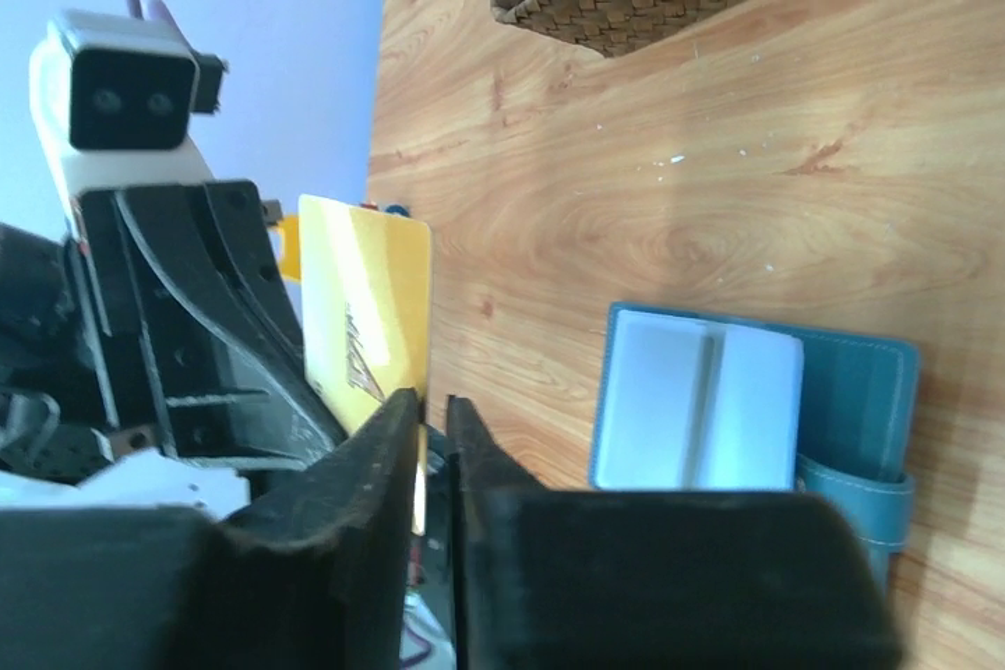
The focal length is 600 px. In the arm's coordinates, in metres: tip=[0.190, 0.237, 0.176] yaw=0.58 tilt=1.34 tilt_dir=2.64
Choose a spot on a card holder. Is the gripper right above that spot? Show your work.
Card holder: pixel (861, 370)
Spot straight below the gripper: (775, 406)
Gap right in the picture ≈ 0.020 m
Gap up in the picture ≈ 0.012 m
Picture right, in the arm's axes = (cos(yaw), sin(yaw)) = (cos(0.58), sin(0.58)) = (0.836, 0.548)
Picture up, in the arm's axes = (-sin(yaw), cos(yaw)) = (-0.548, 0.836)
Move = gap right × picture right + gap up × picture up = 0.020 × (0.836, 0.548) + 0.012 × (-0.548, 0.836) = (0.010, 0.021) m
Target = tip + move = (0.190, 0.237) + (0.010, 0.021) = (0.200, 0.258) m
Length of the move = √(0.010² + 0.021²) = 0.023 m
Lined up (within 0.02 m)? 0.023 ≥ 0.02, so no
